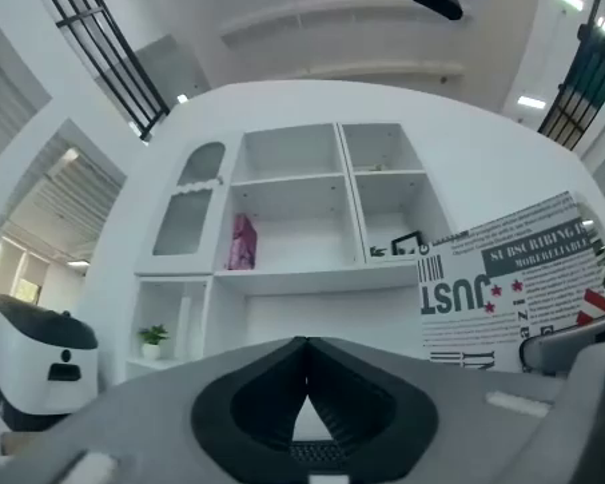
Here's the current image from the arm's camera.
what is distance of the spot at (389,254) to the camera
around 29.1 inches
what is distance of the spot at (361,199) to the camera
around 29.2 inches
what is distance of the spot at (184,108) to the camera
around 75.7 inches
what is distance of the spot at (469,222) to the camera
around 29.2 inches
